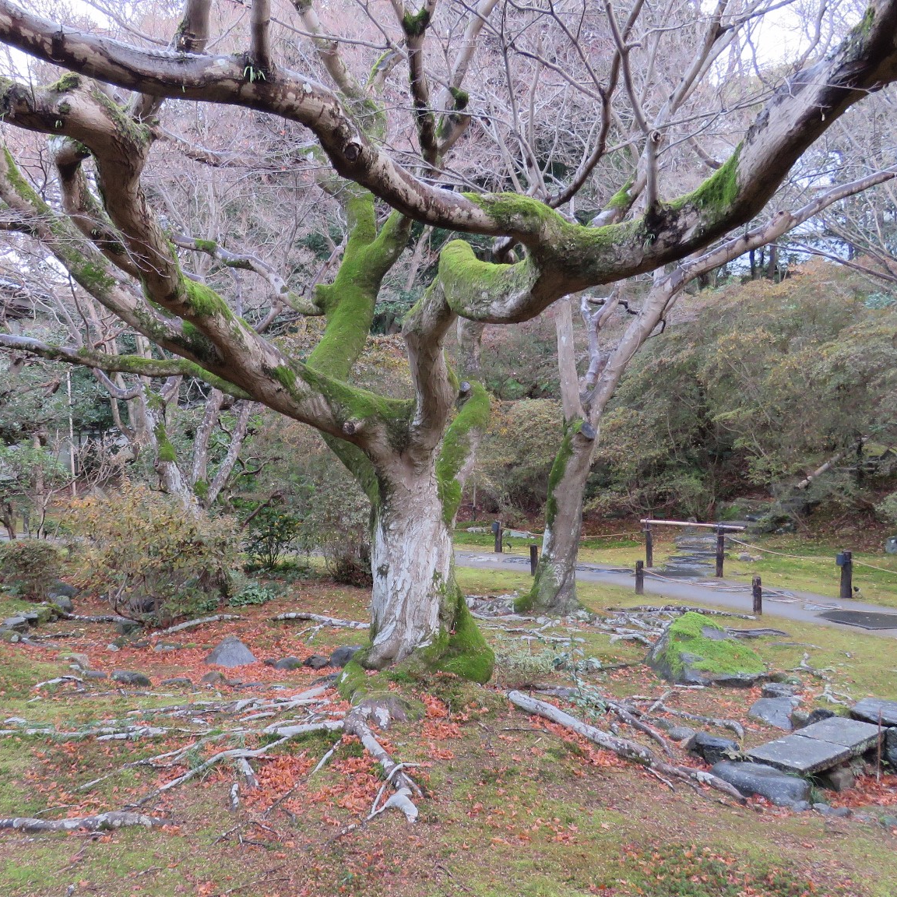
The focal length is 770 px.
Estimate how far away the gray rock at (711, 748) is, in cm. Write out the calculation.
Edges: (687, 742), (742, 759)
Real size ≈ 40.3 cm
Apparent size = √((742 - 687)² + (759 - 742)²) = 58 px
Depth = focal length × real size / apparent size = 770 × 40.3 / 58 = 535.0 cm
